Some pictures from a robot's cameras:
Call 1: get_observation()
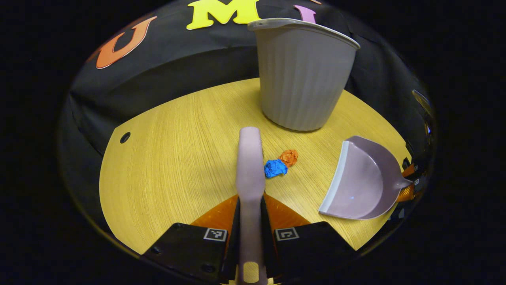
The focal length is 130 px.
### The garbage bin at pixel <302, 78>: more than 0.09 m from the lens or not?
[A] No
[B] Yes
B

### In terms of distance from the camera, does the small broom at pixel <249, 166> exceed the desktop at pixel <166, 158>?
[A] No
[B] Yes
A

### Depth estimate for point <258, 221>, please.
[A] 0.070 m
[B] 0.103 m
B

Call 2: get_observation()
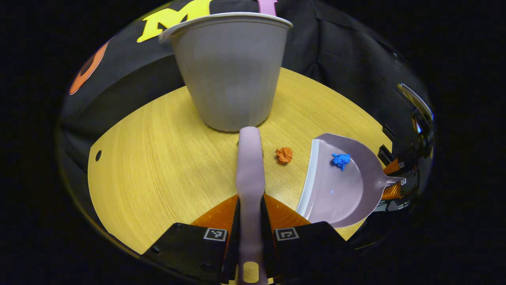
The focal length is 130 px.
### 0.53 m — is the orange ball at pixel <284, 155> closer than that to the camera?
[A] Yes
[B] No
A

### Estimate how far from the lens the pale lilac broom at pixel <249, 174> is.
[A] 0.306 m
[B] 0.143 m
B

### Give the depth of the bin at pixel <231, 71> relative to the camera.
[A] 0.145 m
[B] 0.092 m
A

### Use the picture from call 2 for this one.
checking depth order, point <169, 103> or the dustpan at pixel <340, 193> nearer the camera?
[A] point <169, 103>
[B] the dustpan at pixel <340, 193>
B

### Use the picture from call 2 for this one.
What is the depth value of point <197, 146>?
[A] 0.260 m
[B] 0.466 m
A

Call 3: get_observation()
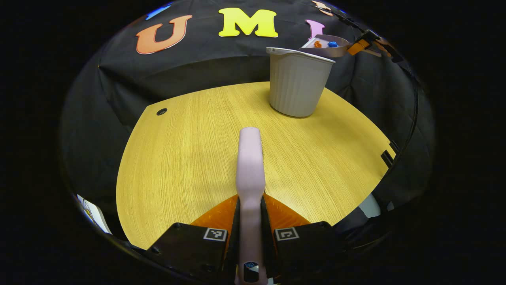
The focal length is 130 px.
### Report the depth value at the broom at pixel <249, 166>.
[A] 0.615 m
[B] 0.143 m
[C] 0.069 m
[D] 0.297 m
B

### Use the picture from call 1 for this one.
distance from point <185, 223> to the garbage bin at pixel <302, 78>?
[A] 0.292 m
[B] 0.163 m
A

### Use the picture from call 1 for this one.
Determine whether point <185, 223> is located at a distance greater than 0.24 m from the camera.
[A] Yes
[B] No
B

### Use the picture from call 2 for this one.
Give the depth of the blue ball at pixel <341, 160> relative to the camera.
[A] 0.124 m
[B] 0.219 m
B

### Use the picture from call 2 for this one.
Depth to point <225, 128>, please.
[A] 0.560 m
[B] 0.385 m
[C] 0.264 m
C

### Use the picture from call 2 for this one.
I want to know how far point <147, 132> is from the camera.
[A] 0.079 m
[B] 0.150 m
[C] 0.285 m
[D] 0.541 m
C

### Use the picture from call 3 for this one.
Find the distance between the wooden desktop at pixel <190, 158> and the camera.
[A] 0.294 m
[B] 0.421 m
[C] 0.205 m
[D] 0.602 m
A

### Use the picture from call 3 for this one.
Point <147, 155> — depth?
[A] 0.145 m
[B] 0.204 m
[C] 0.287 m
C

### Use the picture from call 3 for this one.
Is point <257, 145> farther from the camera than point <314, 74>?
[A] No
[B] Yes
A

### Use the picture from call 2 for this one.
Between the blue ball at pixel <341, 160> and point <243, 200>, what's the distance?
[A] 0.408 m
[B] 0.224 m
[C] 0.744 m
B

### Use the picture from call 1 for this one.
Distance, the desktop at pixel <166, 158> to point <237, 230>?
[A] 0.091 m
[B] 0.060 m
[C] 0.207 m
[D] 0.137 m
C

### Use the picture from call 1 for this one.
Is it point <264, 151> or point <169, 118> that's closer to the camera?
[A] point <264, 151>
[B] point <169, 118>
A

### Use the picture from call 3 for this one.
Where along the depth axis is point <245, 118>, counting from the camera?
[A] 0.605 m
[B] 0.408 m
B

